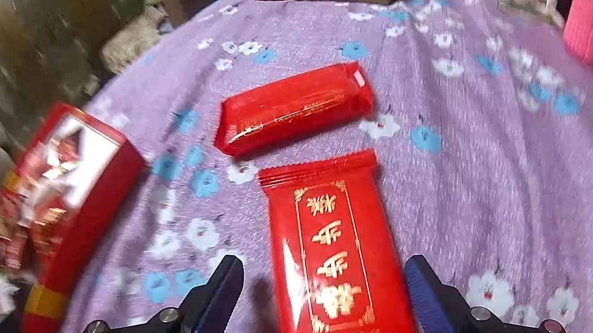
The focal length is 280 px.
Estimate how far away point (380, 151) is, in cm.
15.5
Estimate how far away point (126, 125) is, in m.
0.21
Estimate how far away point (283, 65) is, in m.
0.21
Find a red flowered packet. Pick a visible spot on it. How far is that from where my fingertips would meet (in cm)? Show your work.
Where the fingertips would meet: at (324, 263), depth ≈ 12.9 cm
Red flowered packet: at (348, 330), depth ≈ 9.5 cm
Forward = object depth − fingertip depth = 9.5 − 12.9 = -3.4 cm
Right of the fingertips ≈ 0.9 cm
Down from the fingertips ≈ 1.8 cm
Straight-line distance = √(forward² + right² + down²) = √((-3.4)² + 0.9² + 1.8²) = 4.0 cm
